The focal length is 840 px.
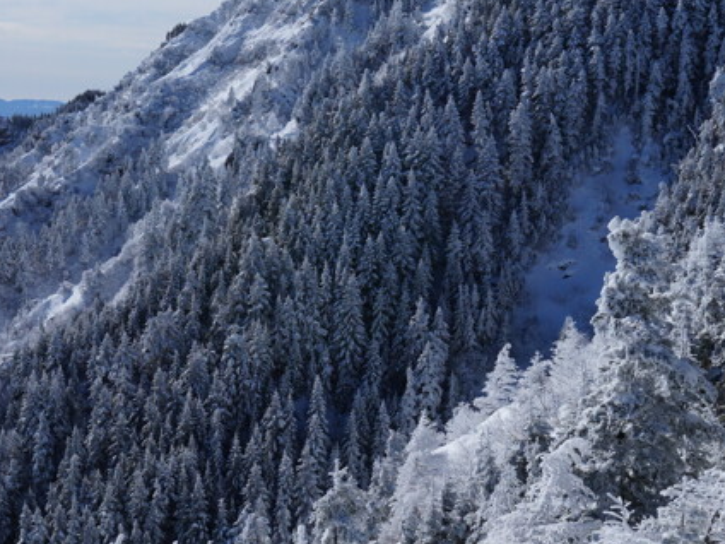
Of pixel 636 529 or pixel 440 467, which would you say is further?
pixel 440 467

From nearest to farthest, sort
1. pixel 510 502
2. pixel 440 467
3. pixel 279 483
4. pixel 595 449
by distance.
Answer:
pixel 595 449 < pixel 510 502 < pixel 440 467 < pixel 279 483

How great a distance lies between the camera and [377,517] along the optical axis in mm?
49062

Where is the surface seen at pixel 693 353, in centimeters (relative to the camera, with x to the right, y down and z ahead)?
(1570, 381, 4169)

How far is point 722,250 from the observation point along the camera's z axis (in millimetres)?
56402

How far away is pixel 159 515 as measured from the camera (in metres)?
74.7

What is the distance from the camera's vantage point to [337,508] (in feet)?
96.0

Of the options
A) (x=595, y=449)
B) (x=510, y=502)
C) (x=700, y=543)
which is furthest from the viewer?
(x=510, y=502)

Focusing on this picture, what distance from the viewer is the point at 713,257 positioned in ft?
179

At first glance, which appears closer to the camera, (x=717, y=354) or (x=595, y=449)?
(x=595, y=449)

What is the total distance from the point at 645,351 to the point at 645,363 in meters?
0.37

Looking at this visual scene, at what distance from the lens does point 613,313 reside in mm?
27765

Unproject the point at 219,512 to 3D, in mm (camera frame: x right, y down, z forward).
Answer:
(-13364, 22049, 78519)

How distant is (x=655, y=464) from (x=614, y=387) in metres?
2.70

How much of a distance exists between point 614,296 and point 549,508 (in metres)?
6.93

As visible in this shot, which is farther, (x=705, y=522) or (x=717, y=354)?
(x=717, y=354)

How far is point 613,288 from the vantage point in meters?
27.7

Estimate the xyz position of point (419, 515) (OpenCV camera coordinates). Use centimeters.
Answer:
(308, 1364, 4866)

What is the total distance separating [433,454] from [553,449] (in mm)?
29691

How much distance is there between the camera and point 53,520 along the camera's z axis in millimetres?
75886

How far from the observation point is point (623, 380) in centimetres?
2733

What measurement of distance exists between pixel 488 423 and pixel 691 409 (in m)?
27.1

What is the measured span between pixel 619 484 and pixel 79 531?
59.6 m
